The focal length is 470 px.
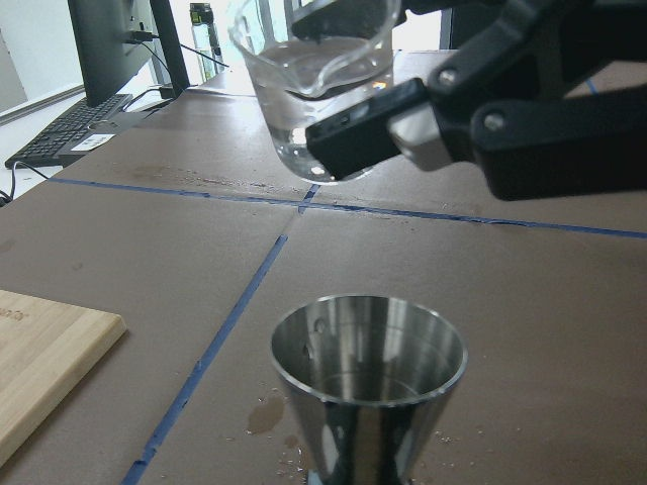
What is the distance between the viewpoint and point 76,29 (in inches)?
30.81

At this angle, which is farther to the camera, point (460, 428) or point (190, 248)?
point (190, 248)

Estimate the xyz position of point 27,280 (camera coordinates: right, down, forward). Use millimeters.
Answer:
(-307, 37, 486)

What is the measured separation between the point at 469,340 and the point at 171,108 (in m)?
0.769

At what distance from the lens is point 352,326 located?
0.205m

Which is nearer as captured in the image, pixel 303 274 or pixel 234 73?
pixel 303 274

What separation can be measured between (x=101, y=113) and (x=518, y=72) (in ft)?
4.093

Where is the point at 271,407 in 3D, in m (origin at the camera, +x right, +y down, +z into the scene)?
(-0.038, 0.117, 0.339)

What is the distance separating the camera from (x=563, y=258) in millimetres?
458

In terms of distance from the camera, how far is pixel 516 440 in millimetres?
306

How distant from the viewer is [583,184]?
116 mm

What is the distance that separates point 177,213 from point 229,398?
301 mm

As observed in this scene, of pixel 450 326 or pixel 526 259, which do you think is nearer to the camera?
pixel 450 326

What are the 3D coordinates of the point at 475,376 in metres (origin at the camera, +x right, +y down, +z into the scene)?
(0.113, 0.098, 0.350)

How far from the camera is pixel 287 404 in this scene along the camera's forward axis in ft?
1.118

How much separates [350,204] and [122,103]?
940 mm

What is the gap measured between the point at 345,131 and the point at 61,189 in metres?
0.630

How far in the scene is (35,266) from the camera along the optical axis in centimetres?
50.6

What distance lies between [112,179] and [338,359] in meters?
0.581

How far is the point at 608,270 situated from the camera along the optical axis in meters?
0.439

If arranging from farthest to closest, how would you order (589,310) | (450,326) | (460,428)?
(589,310), (460,428), (450,326)

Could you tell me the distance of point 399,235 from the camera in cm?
50.9

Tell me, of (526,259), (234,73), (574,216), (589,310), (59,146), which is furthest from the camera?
(234,73)
